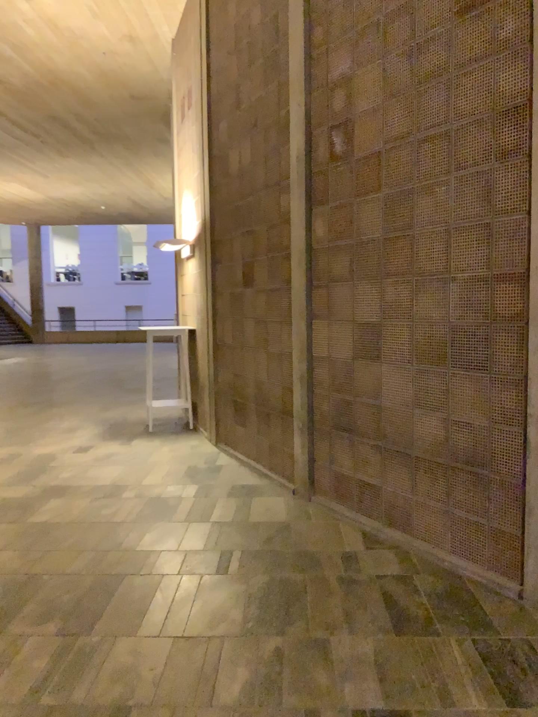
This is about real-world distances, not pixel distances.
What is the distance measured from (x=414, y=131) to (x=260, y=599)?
2563 millimetres

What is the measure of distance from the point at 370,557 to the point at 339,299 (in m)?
1.60

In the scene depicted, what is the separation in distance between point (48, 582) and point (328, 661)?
1534 mm

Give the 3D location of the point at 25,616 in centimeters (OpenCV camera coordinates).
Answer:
(-111, 122, 274)

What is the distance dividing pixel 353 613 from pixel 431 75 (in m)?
2.72

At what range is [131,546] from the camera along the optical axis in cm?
352

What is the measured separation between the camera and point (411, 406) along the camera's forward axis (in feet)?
11.2

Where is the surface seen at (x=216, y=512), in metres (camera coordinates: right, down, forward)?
(-0.36, 1.11, 4.08)

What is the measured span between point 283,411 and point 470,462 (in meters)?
1.79

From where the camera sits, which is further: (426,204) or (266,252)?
(266,252)

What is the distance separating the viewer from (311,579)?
3057mm

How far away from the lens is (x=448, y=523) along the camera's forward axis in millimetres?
3215

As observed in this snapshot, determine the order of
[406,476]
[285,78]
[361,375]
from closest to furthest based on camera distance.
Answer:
[406,476] → [361,375] → [285,78]

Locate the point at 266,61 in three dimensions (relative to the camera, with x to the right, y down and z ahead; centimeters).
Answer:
(-1, -216, 446)

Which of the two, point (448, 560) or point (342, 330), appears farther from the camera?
point (342, 330)

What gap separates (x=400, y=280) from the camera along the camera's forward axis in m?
3.43

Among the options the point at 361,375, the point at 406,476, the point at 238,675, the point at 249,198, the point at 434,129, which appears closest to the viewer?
the point at 238,675

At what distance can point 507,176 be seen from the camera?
2.80 meters

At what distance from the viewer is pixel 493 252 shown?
9.51 ft

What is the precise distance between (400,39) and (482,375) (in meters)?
1.91

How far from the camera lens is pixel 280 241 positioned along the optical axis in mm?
4504

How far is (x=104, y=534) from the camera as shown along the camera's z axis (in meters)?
3.69

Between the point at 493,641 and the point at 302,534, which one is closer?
the point at 493,641
